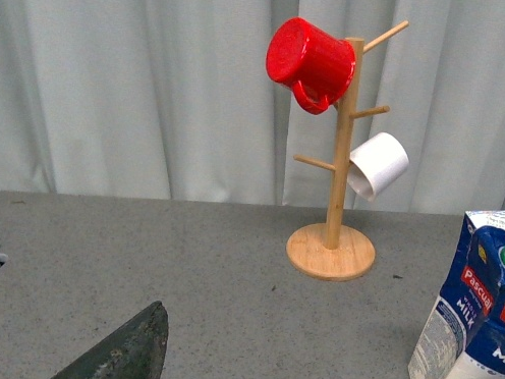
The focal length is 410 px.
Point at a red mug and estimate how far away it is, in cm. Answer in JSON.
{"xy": [307, 60], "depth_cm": 39.5}
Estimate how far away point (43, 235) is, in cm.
60.7
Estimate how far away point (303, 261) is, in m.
0.569
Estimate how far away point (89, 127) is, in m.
0.649
